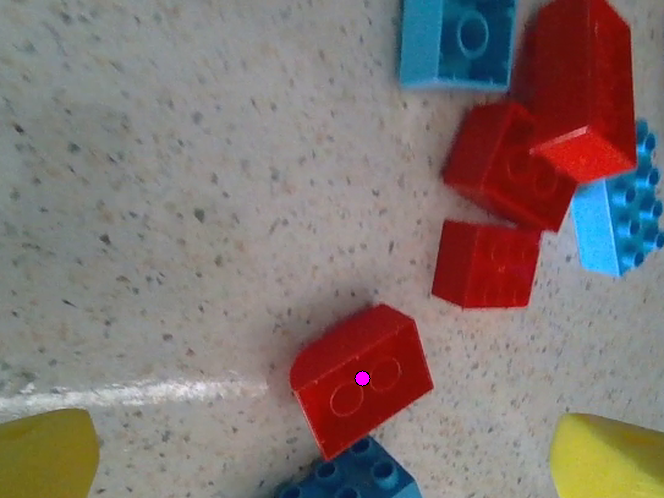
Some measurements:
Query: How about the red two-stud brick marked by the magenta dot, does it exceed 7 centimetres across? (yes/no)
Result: no
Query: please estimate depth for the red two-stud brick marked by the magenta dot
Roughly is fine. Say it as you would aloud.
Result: sixteen centimetres
